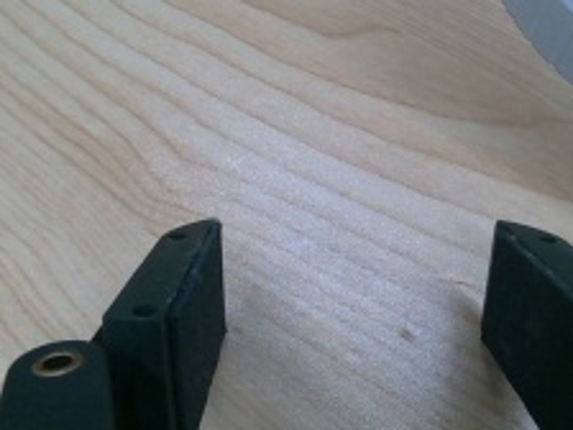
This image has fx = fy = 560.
The distance between the camera and point <305, 246> comes out to 117mm.
The camera is separated from point <502, 246> by 87mm.
From where the picture was taken, point <246, 142> is about 132mm away.
